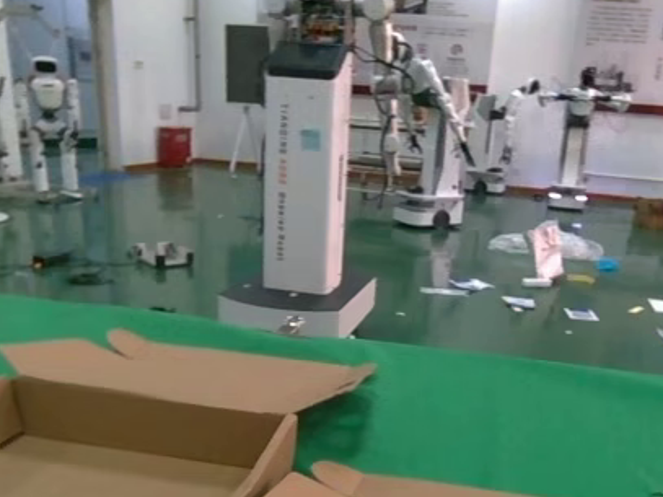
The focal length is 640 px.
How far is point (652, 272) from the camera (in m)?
4.697
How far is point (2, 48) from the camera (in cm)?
529.9
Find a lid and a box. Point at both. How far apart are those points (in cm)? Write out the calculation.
Lid: pixel (201, 375), depth ≈ 63.0 cm
Box: pixel (67, 489), depth ≈ 46.6 cm
Gap across the image ≈ 9.0 cm
Depth gap = 63.0 − 46.6 = 16.4 cm
Total distance = √(gap across the image² + depth gap²) = √(9.0² + 16.4²) = 18.7 cm
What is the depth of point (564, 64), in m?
6.638
